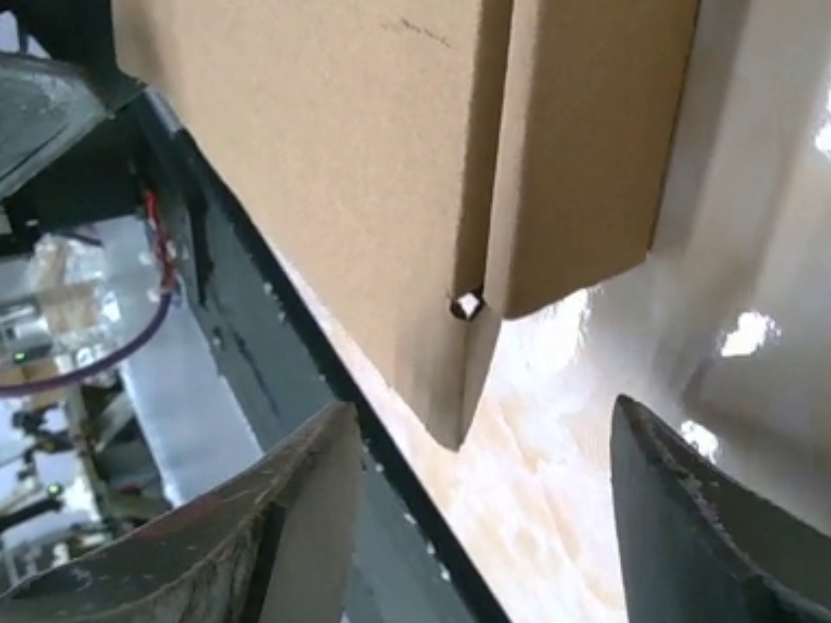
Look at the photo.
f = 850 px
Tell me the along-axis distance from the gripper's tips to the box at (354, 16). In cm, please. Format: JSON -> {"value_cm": 3.9}
